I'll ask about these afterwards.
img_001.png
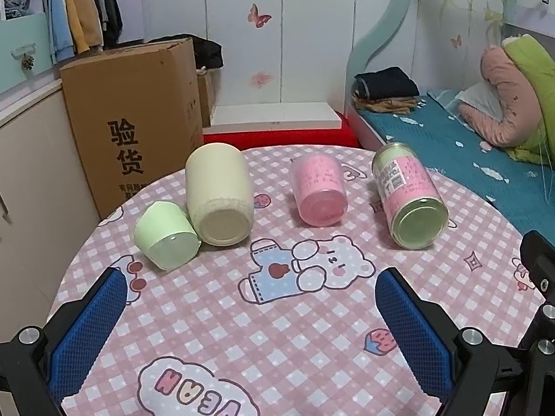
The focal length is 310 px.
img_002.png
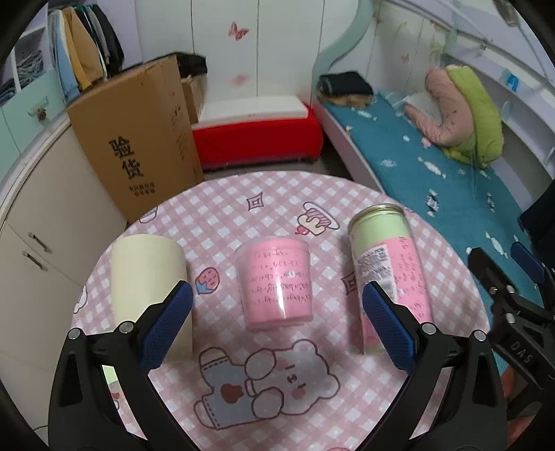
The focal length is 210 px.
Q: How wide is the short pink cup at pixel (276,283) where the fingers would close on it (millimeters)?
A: 60 mm
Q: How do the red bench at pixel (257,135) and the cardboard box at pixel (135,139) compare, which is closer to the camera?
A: the cardboard box
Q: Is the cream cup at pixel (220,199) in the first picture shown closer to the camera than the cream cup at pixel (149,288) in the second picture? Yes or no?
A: no
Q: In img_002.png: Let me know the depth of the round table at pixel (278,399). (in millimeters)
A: 144 mm
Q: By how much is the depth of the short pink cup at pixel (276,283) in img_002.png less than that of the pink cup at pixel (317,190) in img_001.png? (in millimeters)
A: 171 mm
